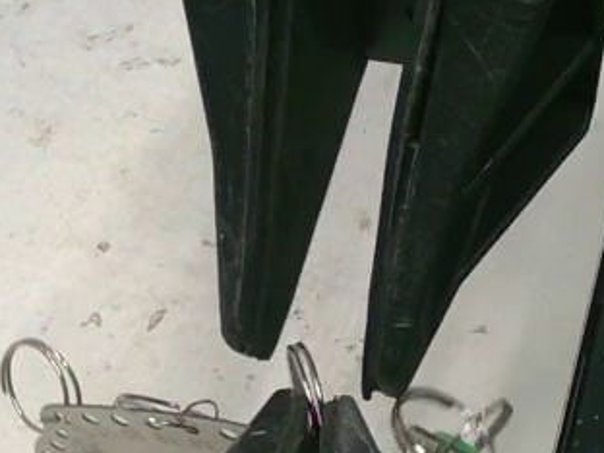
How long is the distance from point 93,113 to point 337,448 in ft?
1.059

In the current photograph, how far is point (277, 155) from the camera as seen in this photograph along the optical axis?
15.3 cm

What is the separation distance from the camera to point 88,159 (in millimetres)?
385

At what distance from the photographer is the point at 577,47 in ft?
0.543

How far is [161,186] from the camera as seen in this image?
37.2 centimetres

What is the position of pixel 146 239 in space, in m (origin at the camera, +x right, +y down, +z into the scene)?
(-0.064, 0.006, 0.353)

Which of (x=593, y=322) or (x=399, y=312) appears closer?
(x=399, y=312)

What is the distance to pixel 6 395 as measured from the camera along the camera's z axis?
11.89 inches

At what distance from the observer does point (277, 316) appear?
16.7 cm

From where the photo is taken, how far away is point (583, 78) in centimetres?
17.3

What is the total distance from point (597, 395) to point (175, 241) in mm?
178

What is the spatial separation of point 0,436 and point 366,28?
0.196 meters

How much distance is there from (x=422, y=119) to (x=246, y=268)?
0.140ft

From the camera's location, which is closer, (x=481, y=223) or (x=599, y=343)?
(x=481, y=223)

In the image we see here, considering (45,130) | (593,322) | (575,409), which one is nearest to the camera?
(575,409)

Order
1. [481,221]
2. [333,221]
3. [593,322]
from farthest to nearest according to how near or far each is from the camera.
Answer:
[333,221], [593,322], [481,221]

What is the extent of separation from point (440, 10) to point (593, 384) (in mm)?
210

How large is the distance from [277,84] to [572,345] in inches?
8.30

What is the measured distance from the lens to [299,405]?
0.135 m

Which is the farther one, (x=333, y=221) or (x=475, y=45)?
(x=333, y=221)

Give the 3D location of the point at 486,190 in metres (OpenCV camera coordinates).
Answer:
(0.037, -0.007, 0.165)

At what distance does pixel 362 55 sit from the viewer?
0.190m

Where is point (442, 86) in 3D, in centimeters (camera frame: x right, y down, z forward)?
(2.3, -2.2, 13.7)
